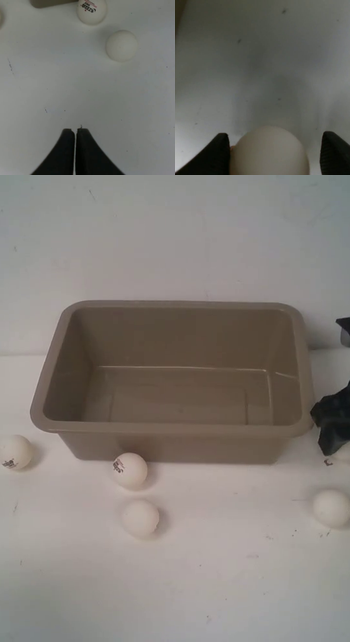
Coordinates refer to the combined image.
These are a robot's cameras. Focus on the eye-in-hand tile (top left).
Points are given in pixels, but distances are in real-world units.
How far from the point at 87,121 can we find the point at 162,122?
0.331 feet

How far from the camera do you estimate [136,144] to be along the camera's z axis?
279mm

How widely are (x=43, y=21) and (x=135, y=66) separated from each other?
0.461 ft

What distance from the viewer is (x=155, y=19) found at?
0.345m

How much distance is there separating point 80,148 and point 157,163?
0.707 ft

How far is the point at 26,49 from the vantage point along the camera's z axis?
0.915 ft

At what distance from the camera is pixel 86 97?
0.919ft

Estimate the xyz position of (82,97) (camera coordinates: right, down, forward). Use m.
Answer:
(-0.006, 0.012, 0.279)

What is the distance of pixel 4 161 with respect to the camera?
0.768 feet

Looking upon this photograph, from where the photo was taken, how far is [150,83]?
1.015 ft

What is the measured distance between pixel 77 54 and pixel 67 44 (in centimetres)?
2.0

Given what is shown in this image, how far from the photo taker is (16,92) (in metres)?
0.259

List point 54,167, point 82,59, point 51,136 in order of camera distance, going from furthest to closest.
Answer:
1. point 82,59
2. point 51,136
3. point 54,167

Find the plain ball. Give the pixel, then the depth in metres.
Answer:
(121,45), 0.278 metres

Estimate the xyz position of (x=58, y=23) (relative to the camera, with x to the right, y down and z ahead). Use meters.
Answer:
(-0.039, -0.088, 0.302)

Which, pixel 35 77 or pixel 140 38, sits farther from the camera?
pixel 140 38

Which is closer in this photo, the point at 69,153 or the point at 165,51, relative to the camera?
the point at 69,153

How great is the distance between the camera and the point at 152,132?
289 millimetres
